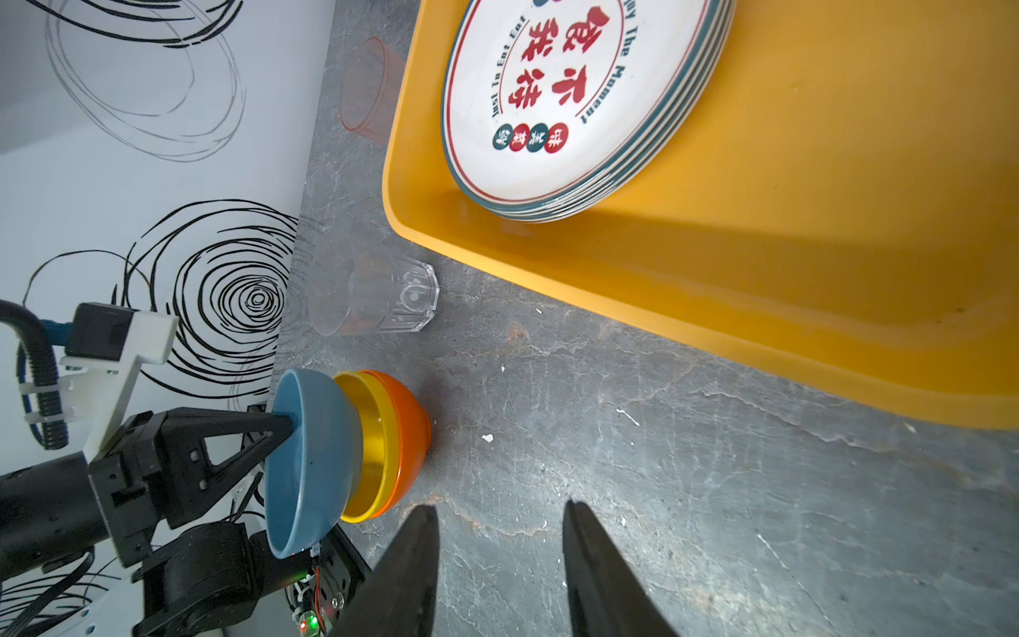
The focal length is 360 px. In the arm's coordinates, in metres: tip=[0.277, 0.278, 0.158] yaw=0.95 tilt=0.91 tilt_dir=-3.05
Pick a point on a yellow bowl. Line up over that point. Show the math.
Yellow bowl: at (366, 392)
Where the gripper would land: (657, 444)
Error right in the image ≈ -0.208 m
Error up in the image ≈ 0.027 m
Image right, in the arm's axes = (cos(yaw), sin(yaw)) = (cos(0.95), sin(0.95)) = (0.582, 0.813)
Image up, in the arm's axes = (-sin(yaw), cos(yaw)) = (-0.813, 0.582)
Move = error right · image right + error up · image up = -0.208 · (0.582, 0.813) + 0.027 · (-0.813, 0.582) = (-0.143, -0.153) m
Goal = tip + move = (0.277, 0.278) + (-0.143, -0.153) = (0.134, 0.125) m
Length of the move = √((-0.143)² + (-0.153)²) = 0.209 m
Lined up to begin with (within 0.02 m)? 0.209 ≥ 0.02, so no
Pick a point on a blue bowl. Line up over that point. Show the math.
Blue bowl: at (313, 467)
Where the gripper would land: (657, 444)
Error right in the image ≈ -0.184 m
Error up in the image ≈ -0.017 m
Image right, in the arm's axes = (cos(yaw), sin(yaw)) = (cos(0.95), sin(0.95)) = (0.582, 0.813)
Image up, in the arm's axes = (-sin(yaw), cos(yaw)) = (-0.813, 0.582)
Move = error right · image right + error up · image up = -0.184 · (0.582, 0.813) + (-0.017) · (-0.813, 0.582) = (-0.093, -0.159) m
Goal = tip + move = (0.277, 0.278) + (-0.093, -0.159) = (0.184, 0.119) m
Length of the move = √((-0.093)² + (-0.159)²) = 0.184 m
Lined up to begin with (within 0.02 m)? 0.184 ≥ 0.02, so no
